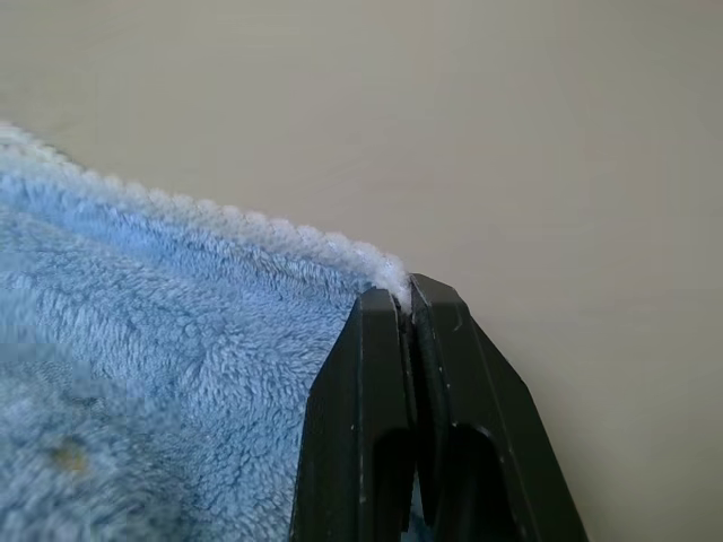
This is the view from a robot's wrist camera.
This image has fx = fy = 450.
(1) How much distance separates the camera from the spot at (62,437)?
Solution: 7.8 centimetres
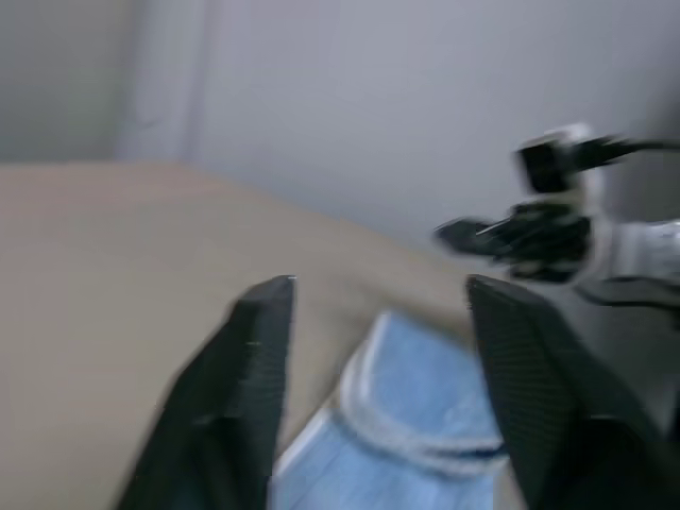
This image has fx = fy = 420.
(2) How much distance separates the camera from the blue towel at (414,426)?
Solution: 27.2 centimetres
